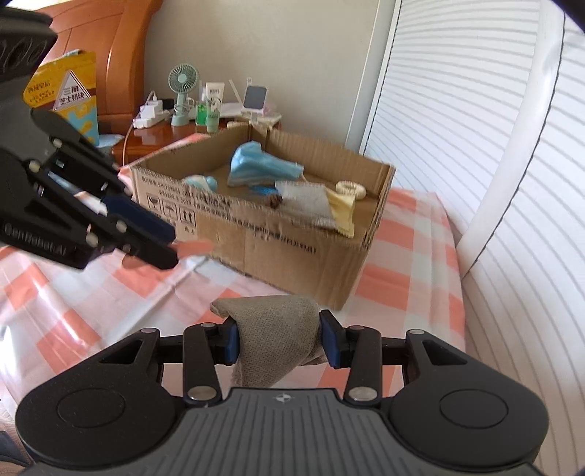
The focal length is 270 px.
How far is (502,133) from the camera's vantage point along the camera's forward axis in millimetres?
296

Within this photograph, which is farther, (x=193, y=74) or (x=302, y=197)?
(x=193, y=74)

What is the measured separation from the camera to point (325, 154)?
404 millimetres

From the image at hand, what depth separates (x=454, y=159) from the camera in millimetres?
433

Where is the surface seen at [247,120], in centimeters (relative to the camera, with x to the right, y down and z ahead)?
(-12.6, -42.8, 82.4)

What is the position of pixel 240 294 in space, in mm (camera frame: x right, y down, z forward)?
(-41, 40, 243)

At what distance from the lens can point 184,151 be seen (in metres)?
0.313

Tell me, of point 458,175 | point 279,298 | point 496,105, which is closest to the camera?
point 279,298

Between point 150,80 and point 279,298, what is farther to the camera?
point 150,80

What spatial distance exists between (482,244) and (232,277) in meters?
0.336

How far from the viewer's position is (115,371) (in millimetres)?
61

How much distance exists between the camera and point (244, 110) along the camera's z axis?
72.7 cm

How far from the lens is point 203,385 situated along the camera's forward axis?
0.064 m

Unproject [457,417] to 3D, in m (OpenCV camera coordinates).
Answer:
(0.039, 0.038, 0.044)

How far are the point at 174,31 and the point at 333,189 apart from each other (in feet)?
2.989

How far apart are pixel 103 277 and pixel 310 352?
0.713 ft

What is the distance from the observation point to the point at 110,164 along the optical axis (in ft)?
0.515

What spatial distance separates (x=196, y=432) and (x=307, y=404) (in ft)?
0.086

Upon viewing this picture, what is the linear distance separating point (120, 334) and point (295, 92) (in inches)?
38.58

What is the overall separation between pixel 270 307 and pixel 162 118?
904 millimetres

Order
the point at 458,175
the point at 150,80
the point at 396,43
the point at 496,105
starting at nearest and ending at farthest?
the point at 496,105, the point at 458,175, the point at 396,43, the point at 150,80

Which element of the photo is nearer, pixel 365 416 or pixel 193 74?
pixel 365 416

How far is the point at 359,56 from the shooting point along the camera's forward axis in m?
0.788
